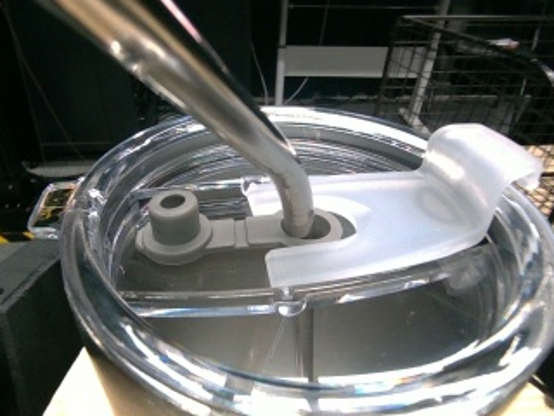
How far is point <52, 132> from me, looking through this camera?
1539 mm

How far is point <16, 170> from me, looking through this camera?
1349 mm

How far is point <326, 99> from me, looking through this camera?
2175 mm

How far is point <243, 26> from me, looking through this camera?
1632 mm

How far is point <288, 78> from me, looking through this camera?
2020 mm

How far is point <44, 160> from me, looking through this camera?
1587 mm

